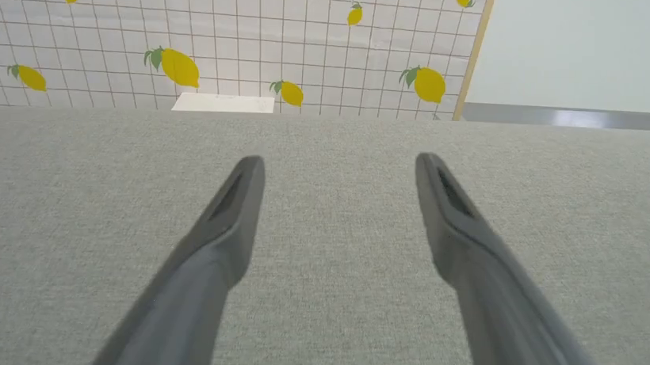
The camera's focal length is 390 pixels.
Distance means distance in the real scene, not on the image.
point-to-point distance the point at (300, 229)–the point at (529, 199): 0.193 metres
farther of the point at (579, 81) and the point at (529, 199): The point at (579, 81)
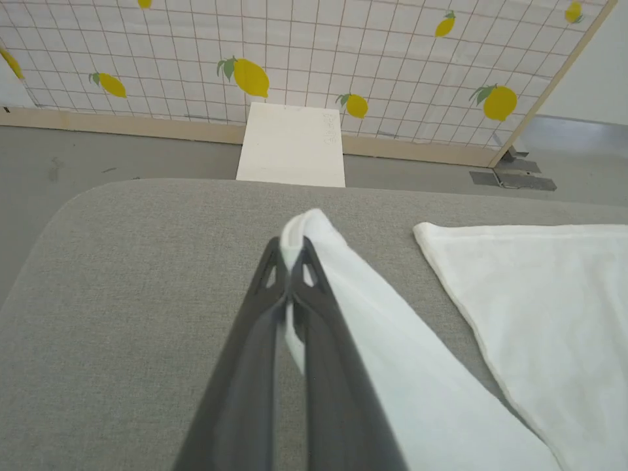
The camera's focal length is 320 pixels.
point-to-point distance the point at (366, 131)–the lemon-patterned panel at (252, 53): 0.349 metres
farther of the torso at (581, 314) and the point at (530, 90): The point at (530, 90)
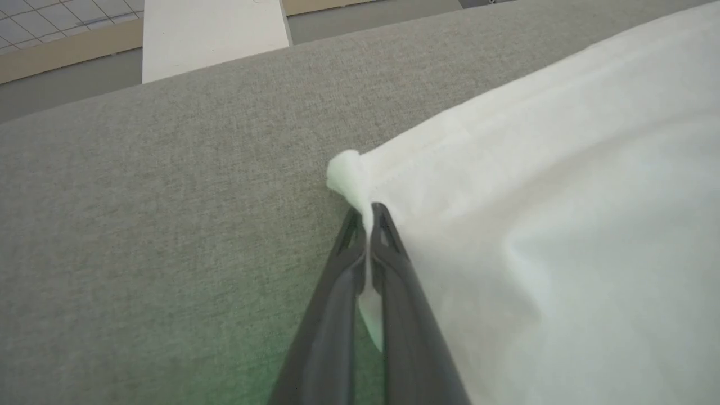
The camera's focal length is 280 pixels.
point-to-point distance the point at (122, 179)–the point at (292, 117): 0.076 metres
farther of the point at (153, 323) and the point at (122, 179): The point at (122, 179)
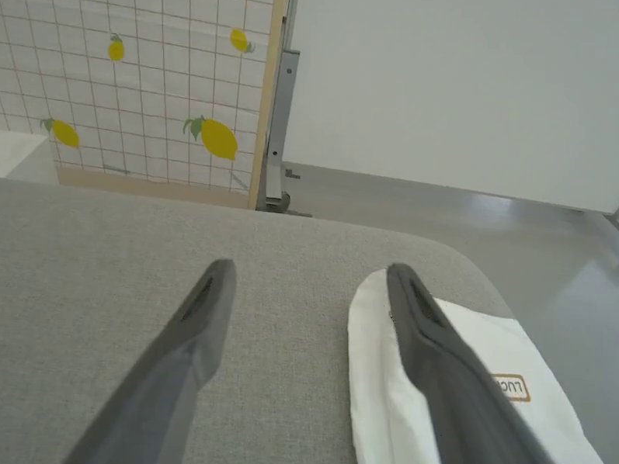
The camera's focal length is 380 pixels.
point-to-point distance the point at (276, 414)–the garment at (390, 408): 0.070 metres
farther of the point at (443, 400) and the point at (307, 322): The point at (307, 322)
